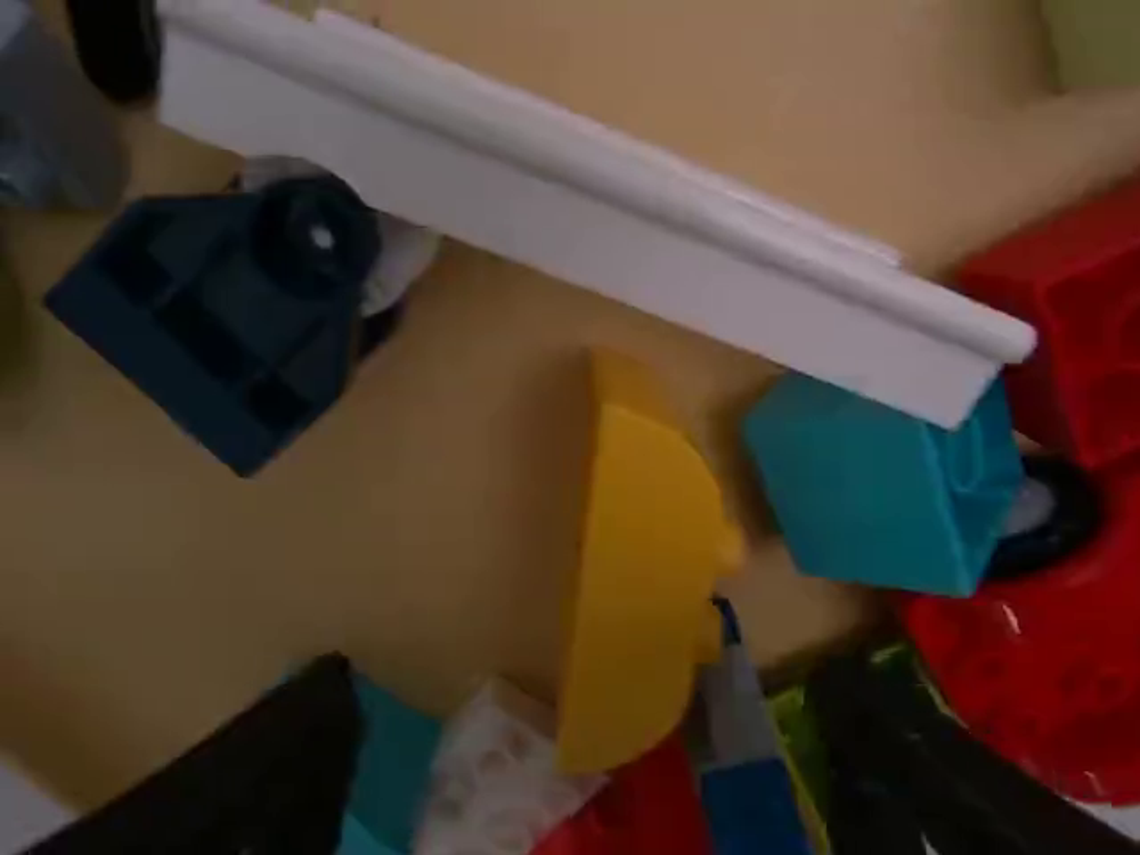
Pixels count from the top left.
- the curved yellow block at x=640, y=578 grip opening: 2.2 cm
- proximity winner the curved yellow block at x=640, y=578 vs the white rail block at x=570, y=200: the white rail block
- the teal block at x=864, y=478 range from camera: 10.5 cm
